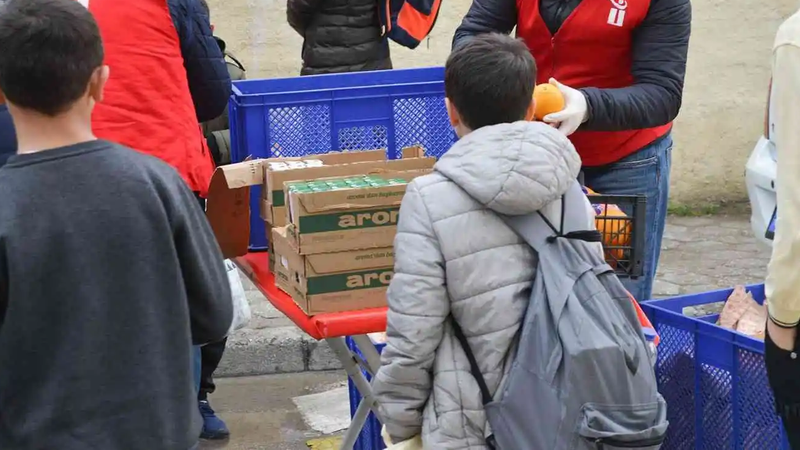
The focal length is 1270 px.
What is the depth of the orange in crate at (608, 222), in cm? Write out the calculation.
Edges: (590, 189), (614, 267)
Real span ≈ 18.7 cm
Apparent span = sqrt((614 - 590)^2 + (267 - 189)^2) = 82 px
Distance = focal length * real span / apparent span = 1270 * 18.7 / 82 = 289.6 cm
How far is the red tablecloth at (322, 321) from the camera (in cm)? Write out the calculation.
Edges: (236, 263), (385, 330)
Real span ≈ 37.2 cm
Apparent span = sqrt((385 - 236)^2 + (330 - 263)^2) = 163 px
Distance = focal length * real span / apparent span = 1270 * 37.2 / 163 = 289.8 cm
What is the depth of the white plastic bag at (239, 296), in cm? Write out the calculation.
Edges: (228, 258), (232, 333)
Real span ≈ 21.4 cm
Apparent span = sqrt((232 - 228)^2 + (333 - 258)^2) = 75 px
Distance = focal length * real span / apparent span = 1270 * 21.4 / 75 = 362.4 cm
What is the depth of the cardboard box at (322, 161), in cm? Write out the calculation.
Edges: (261, 190), (385, 150)
Real span ≈ 32.4 cm
Apparent span = sqrt((385 - 261)^2 + (190 - 150)^2) = 130 px
Distance = focal length * real span / apparent span = 1270 * 32.4 / 130 = 316.5 cm
